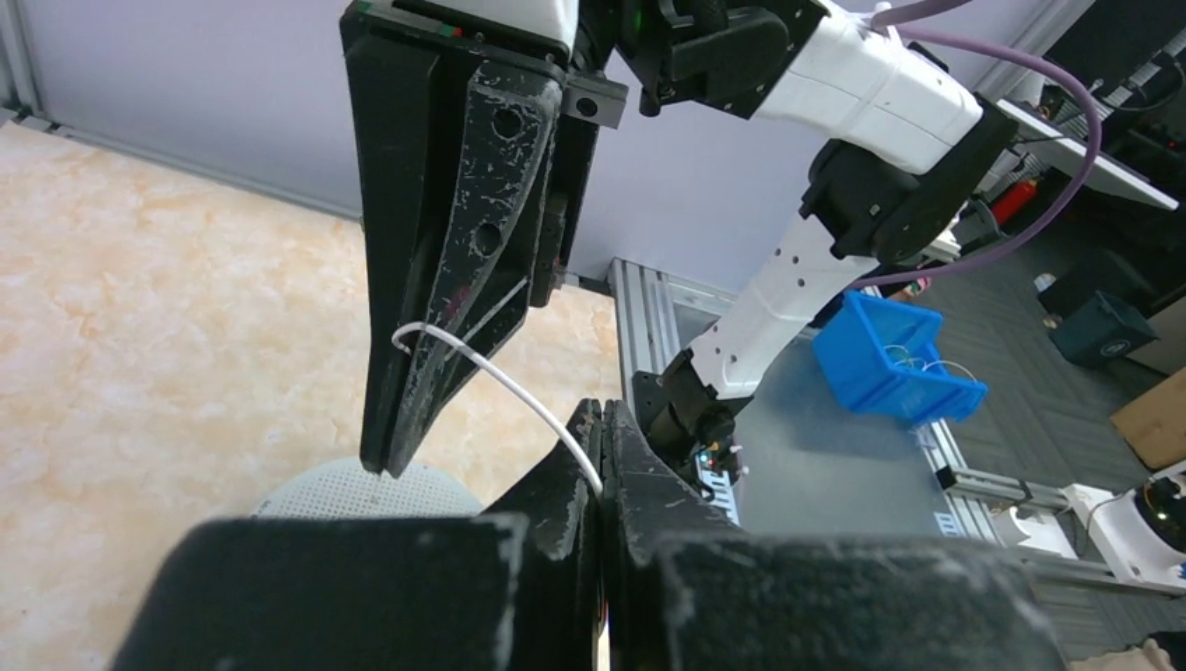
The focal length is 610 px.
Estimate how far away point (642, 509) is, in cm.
8.3
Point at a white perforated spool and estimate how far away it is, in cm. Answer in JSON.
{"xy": [334, 492], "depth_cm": 46.1}
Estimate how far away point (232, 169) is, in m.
0.768
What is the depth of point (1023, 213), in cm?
427.8
